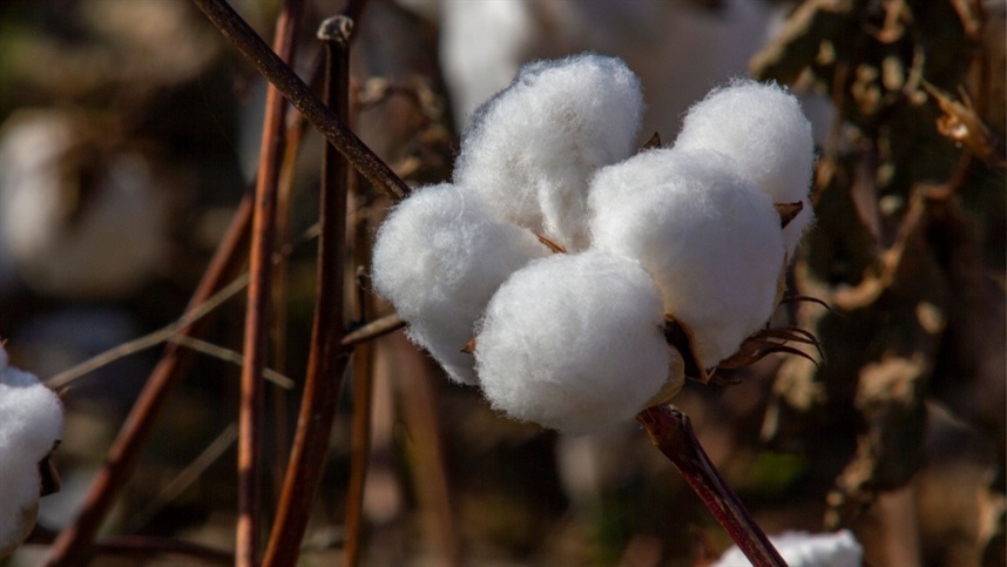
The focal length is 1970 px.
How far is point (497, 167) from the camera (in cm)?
38.5
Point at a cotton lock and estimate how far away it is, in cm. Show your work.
Location: (694, 240)
Edges: (628, 160), (762, 324)
Size in the image = sqrt((762 - 628)^2 + (324 - 160)^2) = 212 px
True size: about 3.9 cm
Distance = focal length * true size / size in the image = 1970 * 3.9 / 212 = 36.2 cm
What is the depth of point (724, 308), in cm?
36.2
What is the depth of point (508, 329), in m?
0.356
